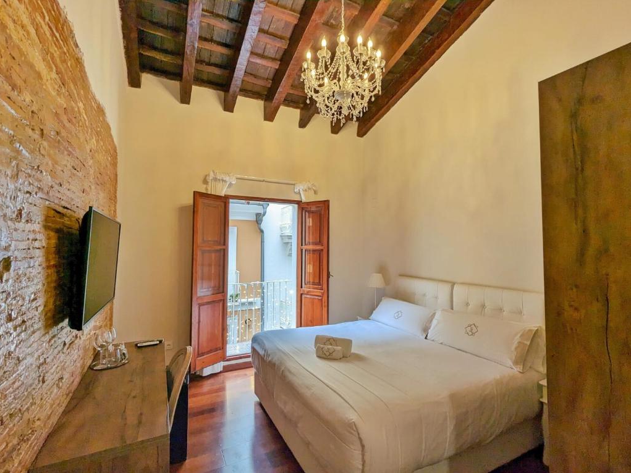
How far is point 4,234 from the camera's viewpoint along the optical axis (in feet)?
2.51

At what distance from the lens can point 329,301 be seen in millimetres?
4445

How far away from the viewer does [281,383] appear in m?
2.13

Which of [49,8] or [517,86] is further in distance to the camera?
[517,86]

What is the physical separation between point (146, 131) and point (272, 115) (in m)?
1.60

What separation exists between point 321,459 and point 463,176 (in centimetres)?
294

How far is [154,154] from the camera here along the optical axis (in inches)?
137

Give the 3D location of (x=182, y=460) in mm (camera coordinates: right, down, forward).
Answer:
(-960, 1615, 2074)

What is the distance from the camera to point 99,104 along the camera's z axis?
189 cm

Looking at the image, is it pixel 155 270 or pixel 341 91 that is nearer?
pixel 341 91

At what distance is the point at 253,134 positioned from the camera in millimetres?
4042

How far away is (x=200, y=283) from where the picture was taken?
3414 mm

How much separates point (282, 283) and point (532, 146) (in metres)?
4.47

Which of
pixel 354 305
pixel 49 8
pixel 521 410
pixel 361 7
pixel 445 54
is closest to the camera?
pixel 49 8

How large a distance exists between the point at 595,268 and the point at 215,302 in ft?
11.6

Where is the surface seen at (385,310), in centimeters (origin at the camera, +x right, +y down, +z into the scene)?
(86, 90, 354)

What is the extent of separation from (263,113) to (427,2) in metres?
2.31

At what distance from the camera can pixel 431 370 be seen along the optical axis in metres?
2.09

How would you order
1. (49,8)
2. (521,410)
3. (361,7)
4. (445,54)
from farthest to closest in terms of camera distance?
(445,54)
(361,7)
(521,410)
(49,8)

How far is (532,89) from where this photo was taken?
2562mm

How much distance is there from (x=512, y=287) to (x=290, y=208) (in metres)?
4.58

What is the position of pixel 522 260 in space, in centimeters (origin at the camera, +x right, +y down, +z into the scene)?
(187, 22, 261)

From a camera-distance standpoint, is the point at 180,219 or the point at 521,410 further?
the point at 180,219
